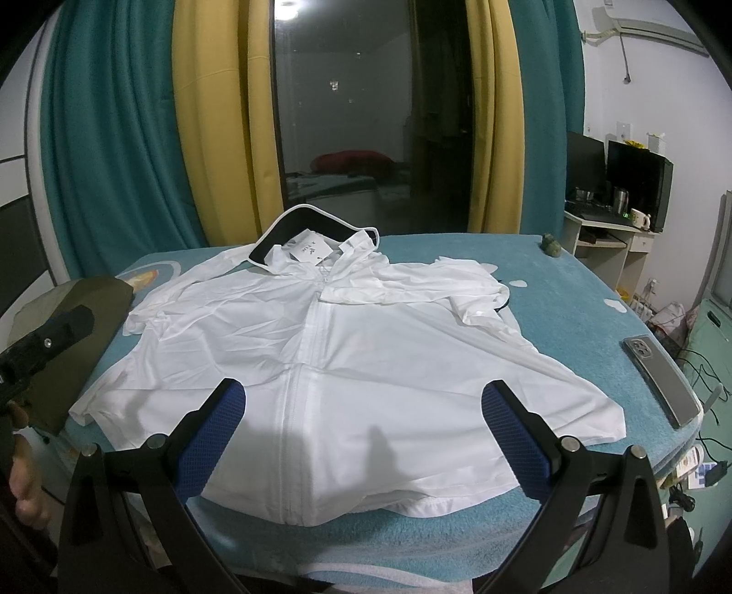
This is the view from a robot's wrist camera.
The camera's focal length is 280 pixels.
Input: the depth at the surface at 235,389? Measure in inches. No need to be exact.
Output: 4 in
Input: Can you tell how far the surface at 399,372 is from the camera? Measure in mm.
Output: 293 mm
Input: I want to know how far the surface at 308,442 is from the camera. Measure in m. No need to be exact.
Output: 0.19 m
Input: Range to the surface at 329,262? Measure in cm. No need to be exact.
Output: 53 cm
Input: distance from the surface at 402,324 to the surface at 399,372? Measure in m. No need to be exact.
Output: 0.08 m
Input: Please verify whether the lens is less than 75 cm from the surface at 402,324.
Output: yep
